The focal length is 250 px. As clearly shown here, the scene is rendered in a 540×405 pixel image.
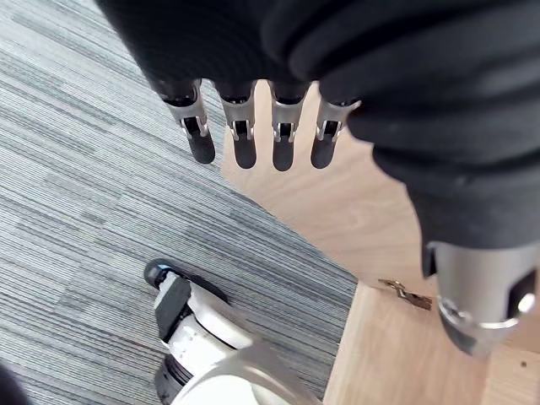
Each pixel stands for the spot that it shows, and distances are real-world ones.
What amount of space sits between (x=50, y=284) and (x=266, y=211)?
0.46 m

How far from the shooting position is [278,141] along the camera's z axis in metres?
0.15

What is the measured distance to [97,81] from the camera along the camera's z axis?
586 millimetres

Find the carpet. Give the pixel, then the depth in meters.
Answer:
[75,194], 0.536 meters

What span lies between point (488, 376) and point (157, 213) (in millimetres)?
864

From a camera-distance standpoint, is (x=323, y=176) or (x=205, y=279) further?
(x=205, y=279)

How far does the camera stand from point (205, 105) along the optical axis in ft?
2.10

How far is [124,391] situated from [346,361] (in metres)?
0.46

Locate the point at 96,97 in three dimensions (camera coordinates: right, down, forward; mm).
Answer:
(-410, -256, 580)

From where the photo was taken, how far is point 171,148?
601 millimetres

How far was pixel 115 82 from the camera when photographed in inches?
23.45

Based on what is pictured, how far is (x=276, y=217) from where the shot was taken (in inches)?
22.49

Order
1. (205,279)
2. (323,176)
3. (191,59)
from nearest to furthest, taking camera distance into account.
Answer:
1. (191,59)
2. (323,176)
3. (205,279)

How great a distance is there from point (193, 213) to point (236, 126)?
0.49 m

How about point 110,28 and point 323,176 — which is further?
point 110,28

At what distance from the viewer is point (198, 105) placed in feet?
0.38

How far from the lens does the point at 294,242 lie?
0.63m

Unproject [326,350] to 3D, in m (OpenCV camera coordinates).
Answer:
(0.115, 0.333, 0.608)
